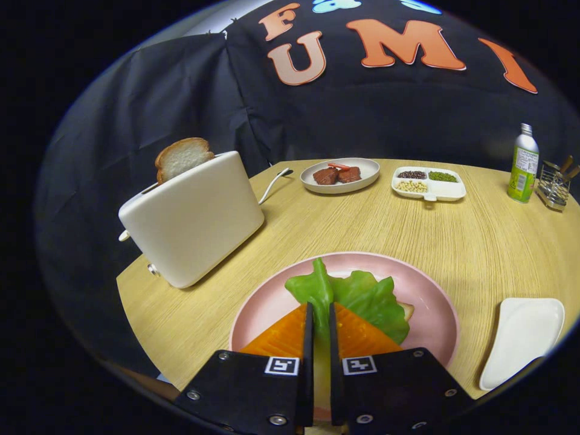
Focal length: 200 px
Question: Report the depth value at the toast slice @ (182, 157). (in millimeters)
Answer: 241

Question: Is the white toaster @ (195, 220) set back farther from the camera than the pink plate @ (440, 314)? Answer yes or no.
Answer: yes

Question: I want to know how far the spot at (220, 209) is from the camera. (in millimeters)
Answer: 287

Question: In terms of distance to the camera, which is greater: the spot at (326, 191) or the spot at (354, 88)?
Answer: spot at (354, 88)

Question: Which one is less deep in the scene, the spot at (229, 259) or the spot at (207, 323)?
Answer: spot at (207, 323)

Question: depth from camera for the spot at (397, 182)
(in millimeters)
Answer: 364

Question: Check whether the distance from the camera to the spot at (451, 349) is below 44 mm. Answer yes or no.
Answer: no

